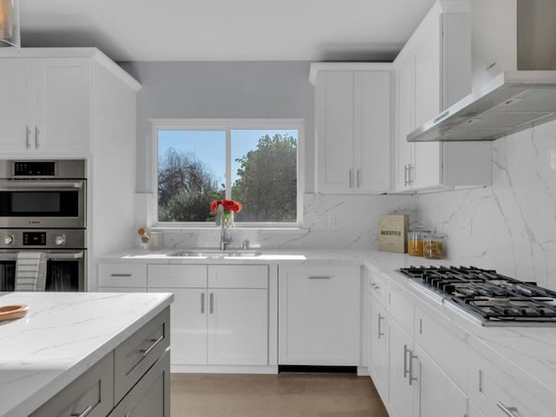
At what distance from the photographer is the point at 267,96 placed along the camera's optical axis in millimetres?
3754

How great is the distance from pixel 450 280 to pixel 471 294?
32cm

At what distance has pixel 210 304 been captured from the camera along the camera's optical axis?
308cm

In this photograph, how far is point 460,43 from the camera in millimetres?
2274

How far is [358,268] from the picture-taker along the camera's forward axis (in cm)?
305

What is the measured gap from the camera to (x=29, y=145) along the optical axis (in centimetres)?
300

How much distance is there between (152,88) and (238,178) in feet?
3.79

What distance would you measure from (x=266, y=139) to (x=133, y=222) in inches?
57.3

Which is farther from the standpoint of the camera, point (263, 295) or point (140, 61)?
point (140, 61)

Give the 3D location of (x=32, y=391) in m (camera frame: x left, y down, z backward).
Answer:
(0.49, 0.37, -0.82)

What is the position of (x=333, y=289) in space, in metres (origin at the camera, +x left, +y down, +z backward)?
(-0.42, 0.61, -3.05)

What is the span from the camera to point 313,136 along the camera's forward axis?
3.73m

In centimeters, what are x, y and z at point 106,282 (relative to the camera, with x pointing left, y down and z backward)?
(130, 57, -310)

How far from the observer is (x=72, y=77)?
9.83 ft

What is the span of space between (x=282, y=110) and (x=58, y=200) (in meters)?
2.01

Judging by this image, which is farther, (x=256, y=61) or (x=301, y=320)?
(x=256, y=61)

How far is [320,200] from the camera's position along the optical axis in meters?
3.70

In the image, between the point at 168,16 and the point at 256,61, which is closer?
the point at 168,16

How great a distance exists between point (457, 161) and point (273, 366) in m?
2.01

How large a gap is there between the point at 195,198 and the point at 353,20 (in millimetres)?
2069

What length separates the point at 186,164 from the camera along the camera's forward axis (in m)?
3.89
